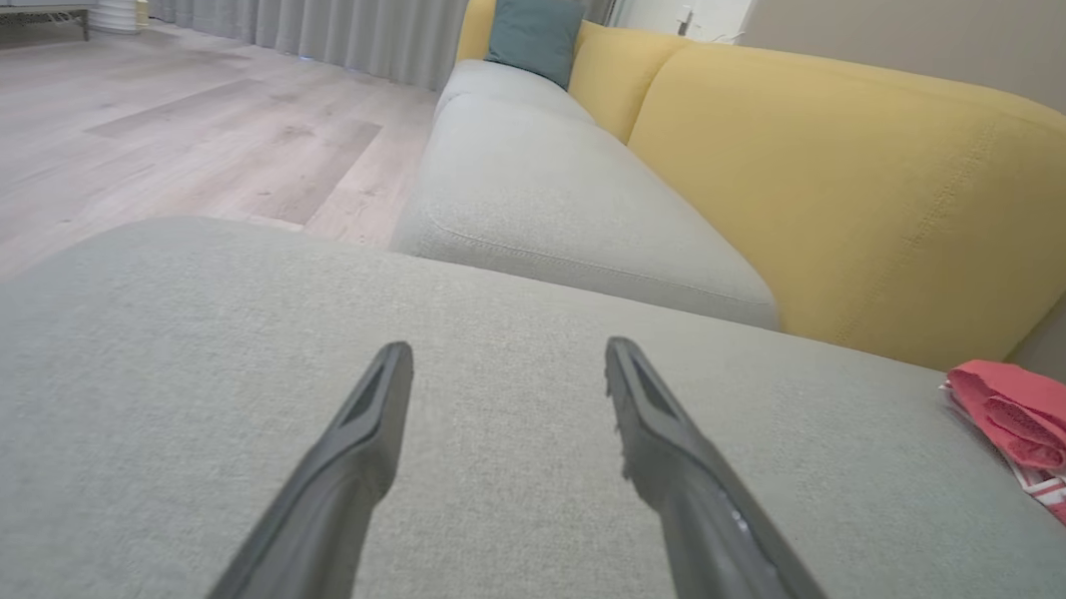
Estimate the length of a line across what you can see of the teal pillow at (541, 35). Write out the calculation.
Real span ~ 44.2 cm
Edges: (492, 24), (575, 43)
Span in the image = sqrt((575 - 492)**2 + (43 - 24)**2) = 85 px
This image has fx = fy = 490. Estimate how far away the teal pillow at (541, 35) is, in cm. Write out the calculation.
Depth = focal length * real span / span in the image = 490 * 44.2 / 85 = 254.8 cm
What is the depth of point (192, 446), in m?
0.220
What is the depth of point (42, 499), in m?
0.185
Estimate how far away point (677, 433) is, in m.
0.078
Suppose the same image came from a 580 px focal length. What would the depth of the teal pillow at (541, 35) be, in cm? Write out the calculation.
Depth = focal length * real span / span in the image = 580 * 44.2 / 85 = 301.6 cm
